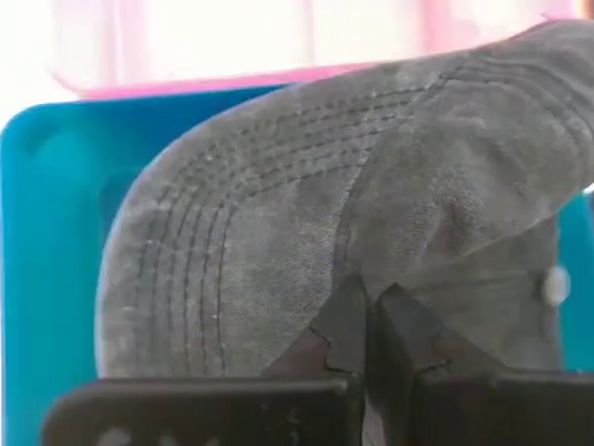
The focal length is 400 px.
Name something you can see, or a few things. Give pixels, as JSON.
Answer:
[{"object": "stitched brim", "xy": [193, 266]}, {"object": "dark grey cap", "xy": [404, 185]}]

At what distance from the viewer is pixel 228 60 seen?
0.252 m

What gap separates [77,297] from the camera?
200 mm

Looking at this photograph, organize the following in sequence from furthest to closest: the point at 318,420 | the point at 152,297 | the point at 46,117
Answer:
the point at 46,117
the point at 152,297
the point at 318,420

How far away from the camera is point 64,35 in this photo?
0.834 ft

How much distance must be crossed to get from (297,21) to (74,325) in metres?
0.214

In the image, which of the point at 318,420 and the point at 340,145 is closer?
the point at 318,420

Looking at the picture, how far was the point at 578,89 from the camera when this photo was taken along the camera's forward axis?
10.6cm

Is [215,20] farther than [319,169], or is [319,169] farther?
[215,20]

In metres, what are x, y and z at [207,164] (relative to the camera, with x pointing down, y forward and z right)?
(-0.018, 0.126, -0.027)

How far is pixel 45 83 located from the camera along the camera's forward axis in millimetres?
249

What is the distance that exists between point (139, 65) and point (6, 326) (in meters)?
0.162

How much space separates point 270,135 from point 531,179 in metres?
0.077

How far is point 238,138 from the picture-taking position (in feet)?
0.409

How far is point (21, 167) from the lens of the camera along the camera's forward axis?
6.99 inches

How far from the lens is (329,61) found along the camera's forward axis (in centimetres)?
24.9

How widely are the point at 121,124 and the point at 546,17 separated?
10.73 inches

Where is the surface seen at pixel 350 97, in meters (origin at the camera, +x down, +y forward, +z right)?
(-0.037, 0.119, 0.016)
